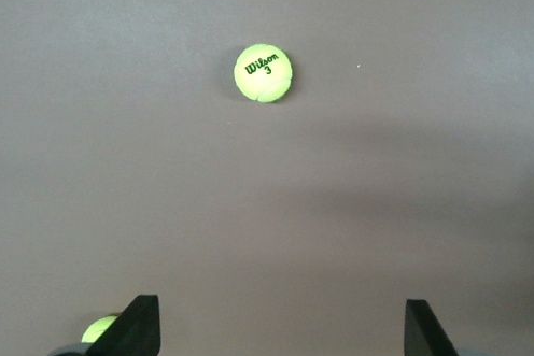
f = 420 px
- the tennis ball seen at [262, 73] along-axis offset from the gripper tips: 32.4 centimeters
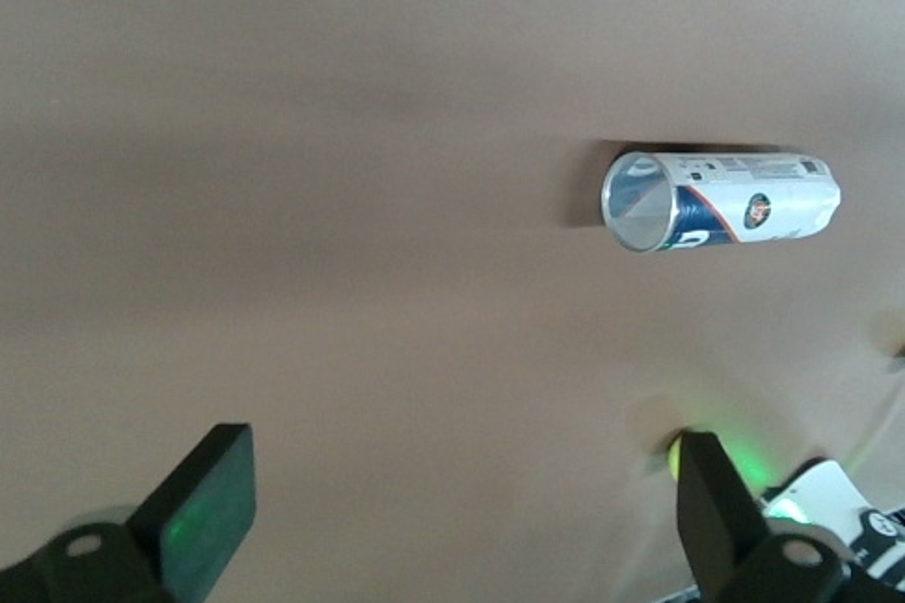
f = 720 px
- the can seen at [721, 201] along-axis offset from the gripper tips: 37.2 centimeters
